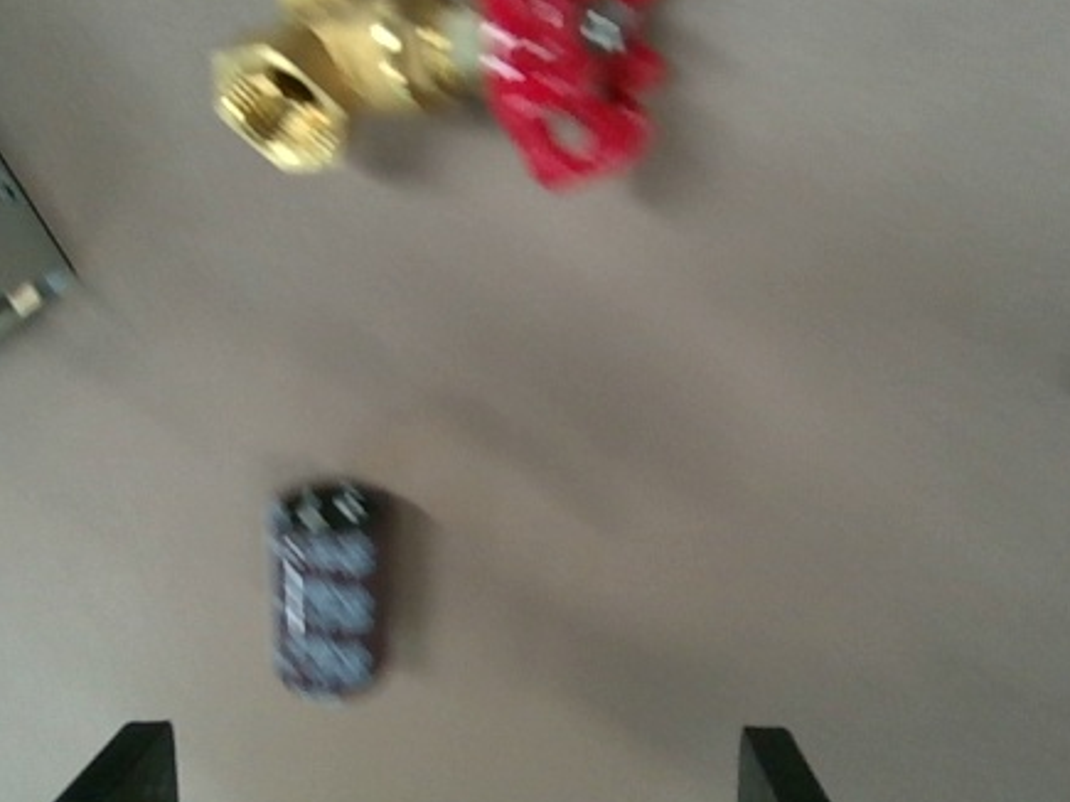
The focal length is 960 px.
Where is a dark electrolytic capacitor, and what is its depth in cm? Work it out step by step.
Location: (325, 527)
Endpoints: (328, 483), (328, 697)
Span in the image = 697 - 483 = 214 px
Physical span: about 5.2 cm
Distance from the camera = focal length * physical span / span in the image = 960 * 5.2 / 214 = 23.3 cm
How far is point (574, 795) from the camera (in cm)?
25.5
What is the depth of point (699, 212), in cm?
18.7
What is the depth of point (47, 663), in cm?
30.7
